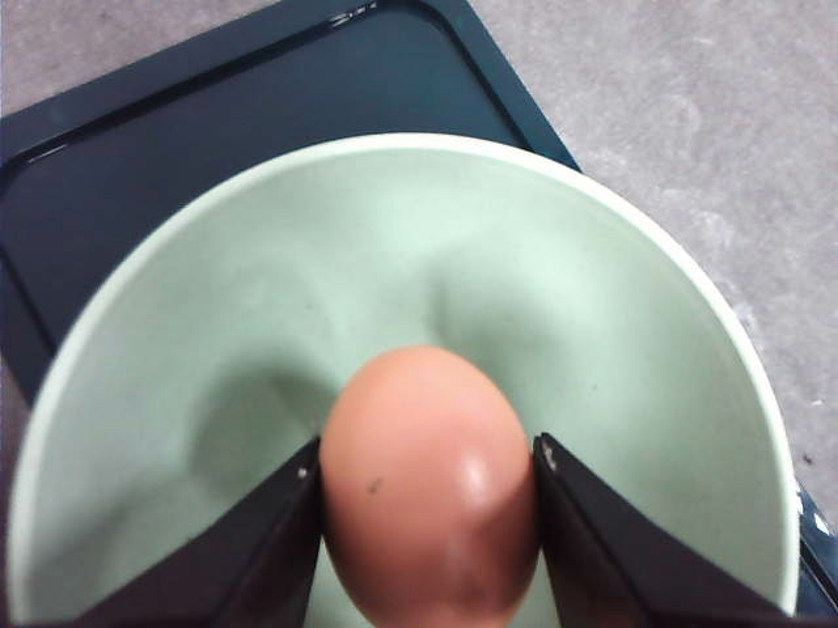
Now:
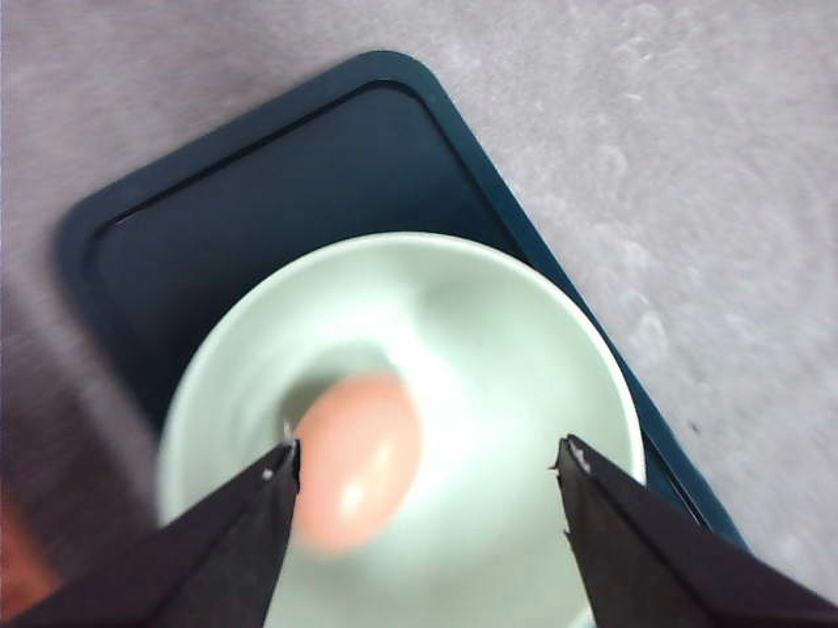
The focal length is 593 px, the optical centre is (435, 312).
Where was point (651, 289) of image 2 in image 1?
[740, 273]
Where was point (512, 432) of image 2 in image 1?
hidden
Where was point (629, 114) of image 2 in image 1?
[700, 60]
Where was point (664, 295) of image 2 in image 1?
[756, 280]
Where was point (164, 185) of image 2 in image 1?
[100, 110]
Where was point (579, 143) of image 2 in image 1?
[641, 90]
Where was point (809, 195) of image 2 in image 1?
out of view
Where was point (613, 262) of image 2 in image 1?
[690, 237]
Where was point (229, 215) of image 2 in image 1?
[187, 154]
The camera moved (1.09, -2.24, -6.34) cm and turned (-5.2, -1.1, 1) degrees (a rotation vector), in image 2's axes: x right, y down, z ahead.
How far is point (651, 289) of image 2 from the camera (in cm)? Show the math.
In image 1: (740, 273)
Lens distortion: small
Corrected for the turn = (740, 273) rotated by (5.2, 1.1, -1) degrees = (757, 212)
Shift in x = 757 − 651 = 106 px
Pixels from centre = 757 − 435 = 322 px
Depth = (focal length × move right − pixels from centre × move ahead) / shift = (593 × 1.09 − 322 × (-6.34)) / 106 = (646.37 − (-2041.48)) / 106 = 2687.85 / 106 = 25.4 cm
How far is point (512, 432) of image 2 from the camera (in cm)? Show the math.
In image 1: hidden, so can't triangulate
Depth by eye ≈ 22.1 cm
